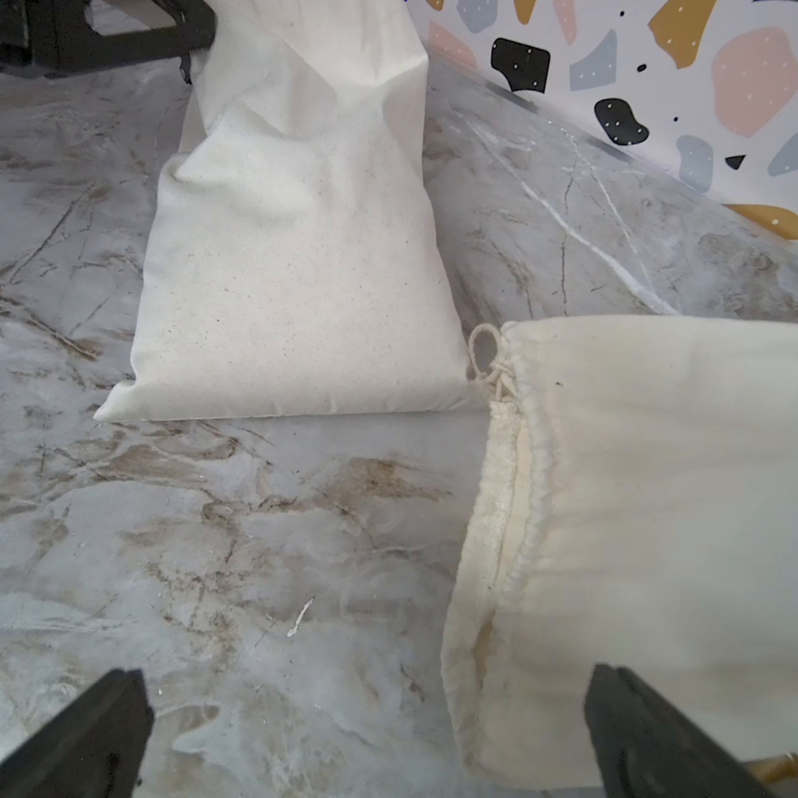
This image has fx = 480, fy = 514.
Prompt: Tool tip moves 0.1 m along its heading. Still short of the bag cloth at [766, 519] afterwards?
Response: no

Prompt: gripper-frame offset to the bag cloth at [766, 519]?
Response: 0.148 m right, 0.023 m down and 0.084 m forward

